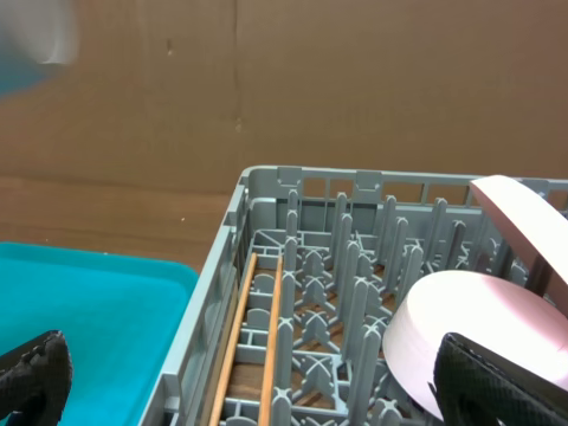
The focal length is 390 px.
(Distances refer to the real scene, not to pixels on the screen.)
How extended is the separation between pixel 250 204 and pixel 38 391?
0.395 m

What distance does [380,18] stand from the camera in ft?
1.692

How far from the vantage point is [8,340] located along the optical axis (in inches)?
12.82

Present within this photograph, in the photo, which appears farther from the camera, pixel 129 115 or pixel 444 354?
pixel 129 115

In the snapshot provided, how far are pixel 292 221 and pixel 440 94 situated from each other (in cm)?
28.7

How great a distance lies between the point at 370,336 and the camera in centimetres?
23.4

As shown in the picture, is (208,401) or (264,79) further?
(264,79)

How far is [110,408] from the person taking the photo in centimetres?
27.6

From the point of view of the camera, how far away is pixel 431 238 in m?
0.465

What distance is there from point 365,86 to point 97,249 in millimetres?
426

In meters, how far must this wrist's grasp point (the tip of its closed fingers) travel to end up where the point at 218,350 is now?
0.201

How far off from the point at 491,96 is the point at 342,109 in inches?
7.85

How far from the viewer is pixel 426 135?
1.888 feet

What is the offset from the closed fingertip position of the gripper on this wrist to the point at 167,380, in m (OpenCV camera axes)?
(-0.050, 0.049, 0.092)

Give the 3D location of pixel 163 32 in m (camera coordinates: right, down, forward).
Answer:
(-0.176, -0.265, 0.547)

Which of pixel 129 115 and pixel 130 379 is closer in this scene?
pixel 130 379

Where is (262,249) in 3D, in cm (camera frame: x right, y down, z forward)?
(-2.7, 4.3, 46.0)

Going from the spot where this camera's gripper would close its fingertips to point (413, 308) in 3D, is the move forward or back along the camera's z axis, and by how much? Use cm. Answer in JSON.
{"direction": "forward", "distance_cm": 16.9}

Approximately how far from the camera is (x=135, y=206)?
1.932ft

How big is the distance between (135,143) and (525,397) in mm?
647

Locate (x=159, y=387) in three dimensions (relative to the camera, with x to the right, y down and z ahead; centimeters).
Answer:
(-6.1, 8.5, 18.3)

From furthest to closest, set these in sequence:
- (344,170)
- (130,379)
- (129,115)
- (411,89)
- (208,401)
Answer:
(129,115) > (411,89) > (344,170) > (130,379) > (208,401)

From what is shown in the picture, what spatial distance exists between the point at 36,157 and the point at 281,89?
46.7 cm

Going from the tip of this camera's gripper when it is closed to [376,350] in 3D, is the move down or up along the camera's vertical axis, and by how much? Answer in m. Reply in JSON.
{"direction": "down", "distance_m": 0.049}

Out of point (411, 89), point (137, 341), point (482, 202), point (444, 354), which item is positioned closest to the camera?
point (444, 354)

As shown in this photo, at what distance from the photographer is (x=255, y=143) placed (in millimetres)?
605

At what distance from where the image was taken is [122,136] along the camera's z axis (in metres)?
0.624
